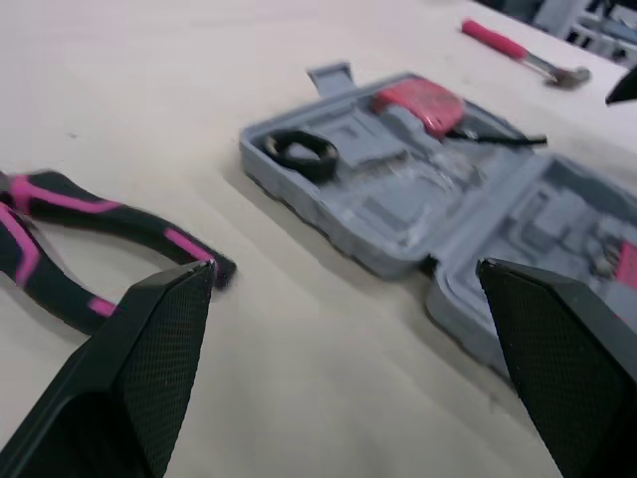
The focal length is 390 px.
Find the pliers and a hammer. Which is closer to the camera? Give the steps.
Pliers: pixel (47, 196), depth ≈ 15.9 cm
Hammer: pixel (562, 79), depth ≈ 47.2 cm
Depths: 15.9 < 47.2
Closer: pliers
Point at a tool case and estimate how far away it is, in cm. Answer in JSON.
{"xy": [412, 199], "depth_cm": 22.8}
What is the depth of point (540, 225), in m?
0.221
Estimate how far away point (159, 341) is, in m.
0.070
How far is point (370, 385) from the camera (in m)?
0.149
